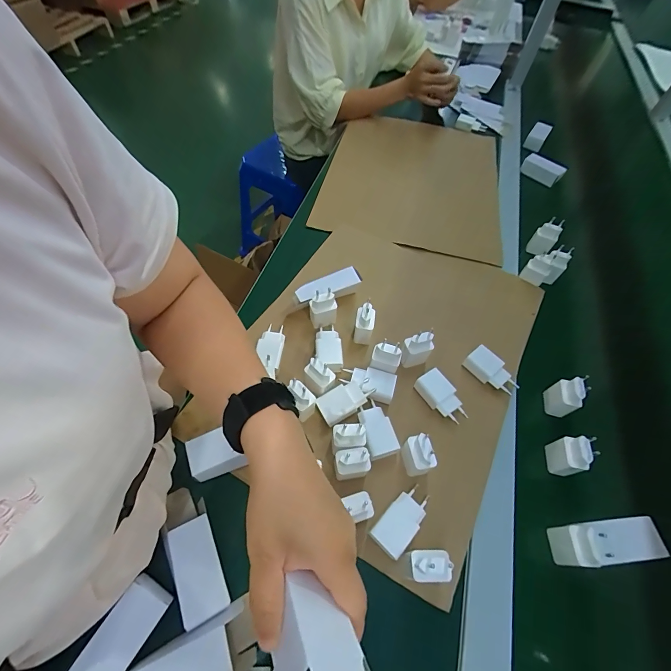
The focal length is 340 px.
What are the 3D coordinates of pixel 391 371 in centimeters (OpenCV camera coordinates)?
(8.0, 5.1, 48.7)

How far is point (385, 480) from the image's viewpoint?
1.448ft

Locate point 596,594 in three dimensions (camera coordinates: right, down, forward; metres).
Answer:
(0.483, 0.478, 0.632)

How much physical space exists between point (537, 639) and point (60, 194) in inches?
36.27

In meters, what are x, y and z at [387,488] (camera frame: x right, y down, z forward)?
(0.066, 0.194, 0.434)

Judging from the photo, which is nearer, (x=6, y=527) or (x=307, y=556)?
(x=6, y=527)

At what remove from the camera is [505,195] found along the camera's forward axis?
3.645 feet

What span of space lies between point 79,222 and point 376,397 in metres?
0.384

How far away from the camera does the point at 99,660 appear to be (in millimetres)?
311

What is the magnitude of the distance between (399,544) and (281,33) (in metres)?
1.085

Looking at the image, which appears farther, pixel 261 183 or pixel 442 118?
pixel 261 183

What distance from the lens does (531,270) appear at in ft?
2.044

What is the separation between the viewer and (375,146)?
3.385ft

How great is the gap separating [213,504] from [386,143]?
102.6 centimetres

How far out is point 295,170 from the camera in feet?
3.895

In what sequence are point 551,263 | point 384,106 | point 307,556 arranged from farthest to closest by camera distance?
point 384,106 → point 551,263 → point 307,556

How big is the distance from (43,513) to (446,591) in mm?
382

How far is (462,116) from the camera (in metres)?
0.929

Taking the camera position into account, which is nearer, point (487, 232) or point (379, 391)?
point (379, 391)

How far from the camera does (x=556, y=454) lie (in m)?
0.460

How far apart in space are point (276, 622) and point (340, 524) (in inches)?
2.42

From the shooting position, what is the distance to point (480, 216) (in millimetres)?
1096

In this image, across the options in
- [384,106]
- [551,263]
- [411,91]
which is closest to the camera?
[551,263]
